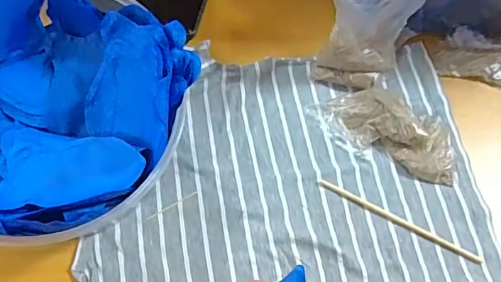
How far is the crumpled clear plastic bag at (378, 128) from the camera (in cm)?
44.8
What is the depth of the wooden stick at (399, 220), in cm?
42.9
